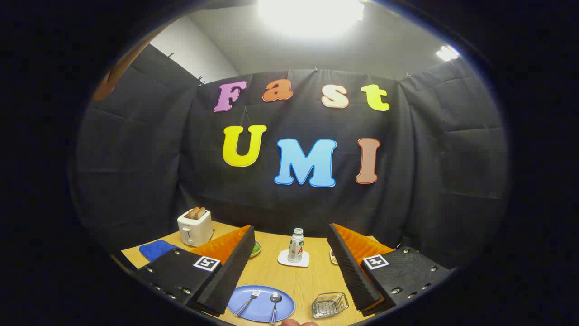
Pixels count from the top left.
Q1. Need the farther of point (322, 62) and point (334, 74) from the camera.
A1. point (322, 62)

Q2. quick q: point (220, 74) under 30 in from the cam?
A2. no

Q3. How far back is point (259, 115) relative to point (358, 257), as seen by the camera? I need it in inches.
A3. 30.6

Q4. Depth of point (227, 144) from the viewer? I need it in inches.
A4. 34.6

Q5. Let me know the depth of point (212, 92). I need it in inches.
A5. 36.2

